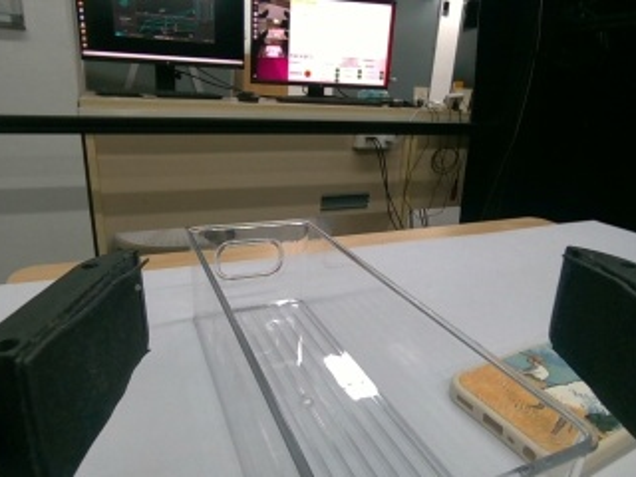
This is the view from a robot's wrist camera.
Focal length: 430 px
the spot at pixel [474, 173] depth (from camera):
1.6 metres
deeper object, the spot at pixel [309, 116] vs the spot at pixel [631, 324]:
the spot at pixel [309, 116]
depth to the spot at pixel [621, 191]:
1.4 metres
the spot at pixel [330, 372] depth value:
0.3 metres
